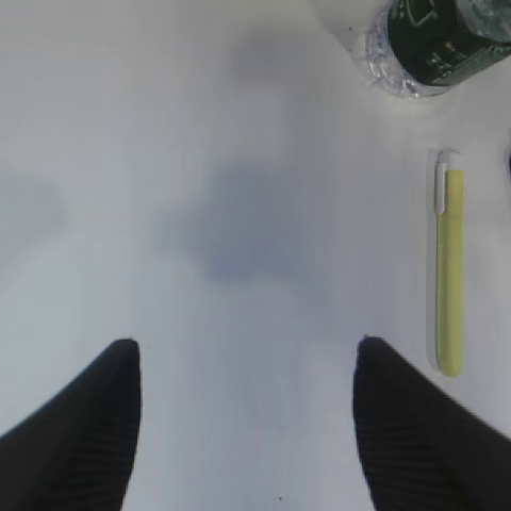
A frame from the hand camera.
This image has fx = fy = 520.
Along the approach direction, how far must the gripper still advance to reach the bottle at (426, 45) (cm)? 17.8 centimeters.
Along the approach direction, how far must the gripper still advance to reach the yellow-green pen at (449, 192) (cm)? 19.4 centimeters.
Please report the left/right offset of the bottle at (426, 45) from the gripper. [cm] 9.0 centimeters to the right.
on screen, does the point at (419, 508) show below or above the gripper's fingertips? Below.
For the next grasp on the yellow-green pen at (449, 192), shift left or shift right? Right.
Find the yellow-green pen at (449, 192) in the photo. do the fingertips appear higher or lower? Lower.
